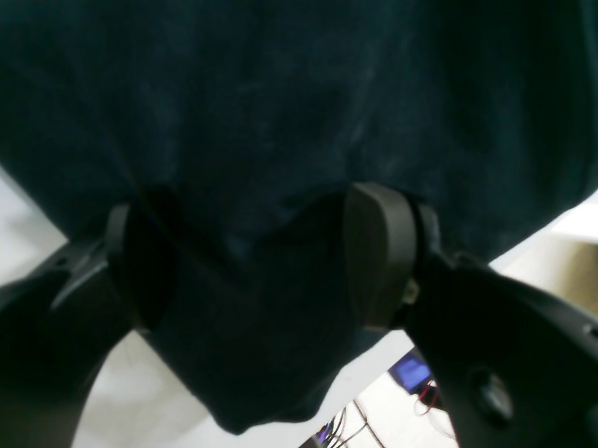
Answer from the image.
The distance from the point at (36, 169) to the T-shirt at (263, 125) is seven centimetres.
The point at (225, 81) sits ten centimetres from the camera.
The distance between the lens and the T-shirt at (263, 125) is ten centimetres.
The point at (186, 196) sits ten centimetres from the camera.
Measured from the camera, the point at (131, 56) is nine centimetres away.
In the real scene, the point at (274, 177) and the point at (186, 196) are separated by three centimetres, point to point.
